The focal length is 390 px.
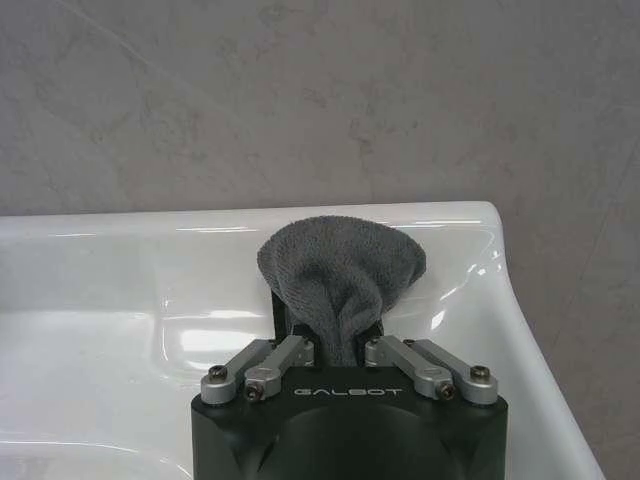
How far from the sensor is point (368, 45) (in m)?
0.194

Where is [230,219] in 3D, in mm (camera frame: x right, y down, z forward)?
(-54, -15, 248)

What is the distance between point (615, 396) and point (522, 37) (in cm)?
33.4

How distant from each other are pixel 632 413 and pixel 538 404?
30.4cm

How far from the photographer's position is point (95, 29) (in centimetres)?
19.6

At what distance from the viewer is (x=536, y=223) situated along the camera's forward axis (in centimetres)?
24.8

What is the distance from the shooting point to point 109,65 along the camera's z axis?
0.206m

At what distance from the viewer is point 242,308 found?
0.244 metres

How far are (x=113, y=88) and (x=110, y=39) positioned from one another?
2.5 centimetres

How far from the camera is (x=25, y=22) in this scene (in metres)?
0.196

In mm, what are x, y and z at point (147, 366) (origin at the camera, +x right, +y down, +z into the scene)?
(-105, 78, 242)

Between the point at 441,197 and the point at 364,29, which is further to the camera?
the point at 441,197

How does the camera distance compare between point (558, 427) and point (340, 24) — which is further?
point (340, 24)

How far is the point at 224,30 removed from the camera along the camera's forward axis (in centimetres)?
19.3

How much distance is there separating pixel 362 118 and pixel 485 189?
0.089 meters

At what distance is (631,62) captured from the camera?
0.627 feet

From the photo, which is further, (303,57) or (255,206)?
(255,206)

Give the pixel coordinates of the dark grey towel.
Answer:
(341, 268)
